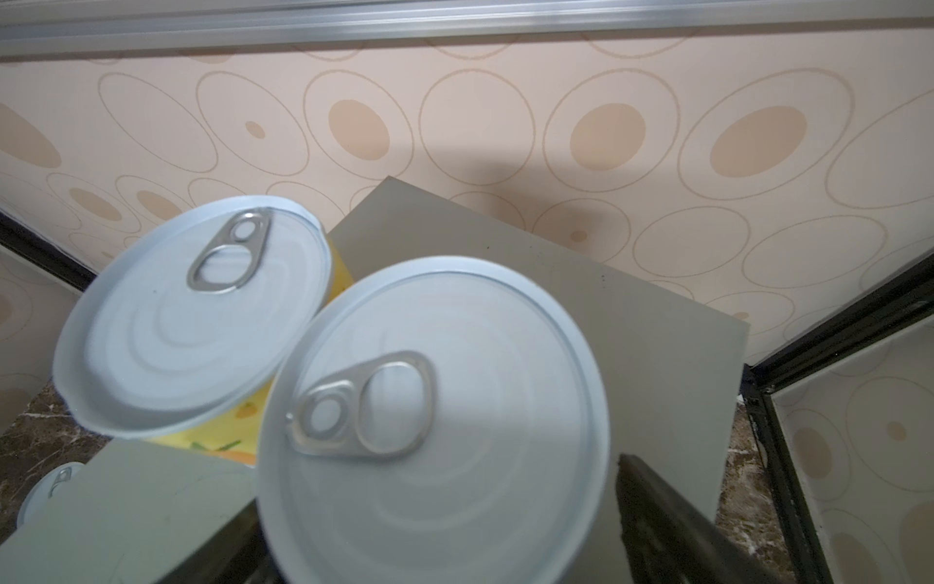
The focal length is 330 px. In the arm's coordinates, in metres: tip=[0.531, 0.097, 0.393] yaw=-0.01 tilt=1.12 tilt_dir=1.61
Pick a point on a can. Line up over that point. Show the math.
Can: pixel (433, 461)
Where the gripper would land: (463, 476)
Offset right in the image ~ -0.003 m
Offset up in the image ~ -0.002 m
Image right, in the arm's axes = (cos(yaw), sin(yaw)) = (cos(-0.01), sin(-0.01)) = (1.000, -0.010)
Image up, in the arm's axes = (-sin(yaw), cos(yaw)) = (0.010, 1.000)
Move = offset right * image right + offset up * image up = -0.003 * (1.000, -0.010) + (-0.002) * (0.010, 1.000) = (-0.003, -0.002) m
Goal = tip + move = (0.531, 0.097) + (-0.003, -0.002) = (0.528, 0.095) m
Distance to move = sqrt((-0.003)**2 + (-0.002)**2) = 0.004 m
Lined up to begin with (within 0.02 m)? 0.004 < 0.02, so yes
